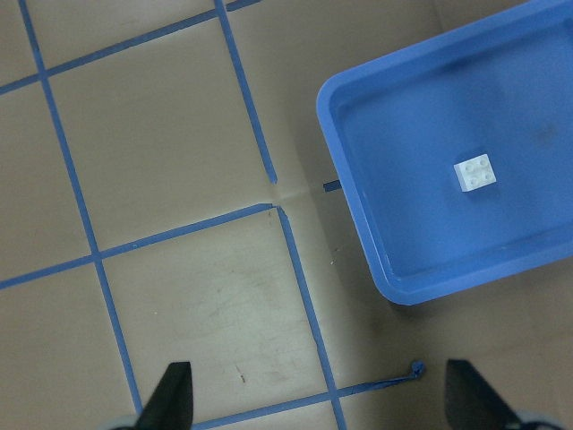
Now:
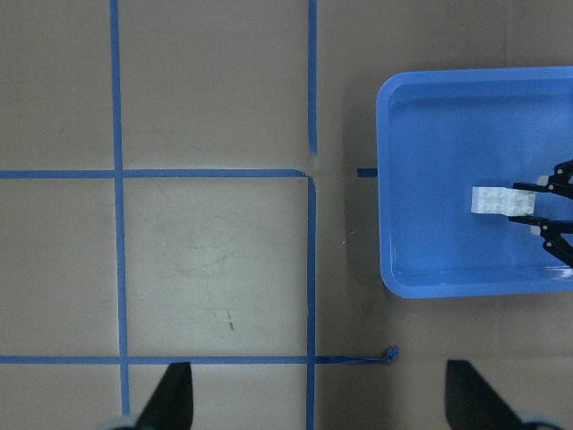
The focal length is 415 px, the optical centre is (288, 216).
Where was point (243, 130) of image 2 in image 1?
[199, 180]
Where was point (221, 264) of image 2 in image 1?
[216, 318]
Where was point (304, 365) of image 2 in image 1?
[329, 402]
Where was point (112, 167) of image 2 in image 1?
[89, 252]
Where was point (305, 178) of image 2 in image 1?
[274, 209]
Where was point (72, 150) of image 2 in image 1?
[50, 245]
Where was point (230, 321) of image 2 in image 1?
[240, 374]
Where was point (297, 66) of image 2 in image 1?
[234, 103]
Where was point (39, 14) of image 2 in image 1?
out of view
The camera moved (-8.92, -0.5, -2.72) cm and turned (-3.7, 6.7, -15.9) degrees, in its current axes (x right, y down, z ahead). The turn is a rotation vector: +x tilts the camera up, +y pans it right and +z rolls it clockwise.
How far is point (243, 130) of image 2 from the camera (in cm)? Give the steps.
Same point in image 1: (199, 180)
Lens distortion: small
Corrected for the turn = (199, 180) rotated by (3.7, -6.7, 15.9) degrees = (164, 121)
Disparity in x = 164 - 243 = -79 px
Pixels from centre = 164 - 288 = -124 px
Depth = (focal length · move right - pixels from centre · move ahead) / disparity = (415 · (-8.92) - (-124) · (-2.72)) / (-79) = (-3701.8 - 337.28) / (-79) = -4039.08 / (-79) = 51.1 cm
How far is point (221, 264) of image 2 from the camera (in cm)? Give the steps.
Same point in image 1: (216, 318)
Lens distortion: small
Corrected for the turn = (216, 318) rotated by (3.7, -6.7, 15.9) degrees = (144, 262)
Disparity in x = 144 - 221 = -77 px
Pixels from centre = 144 - 288 = -144 px
Depth = (focal length · move right - pixels from centre · move ahead) / disparity = (415 · (-8.92) - (-144) · (-2.72)) / (-77) = (-3701.8 - 391.68) / (-77) = -4093.48 / (-77) = 53.2 cm
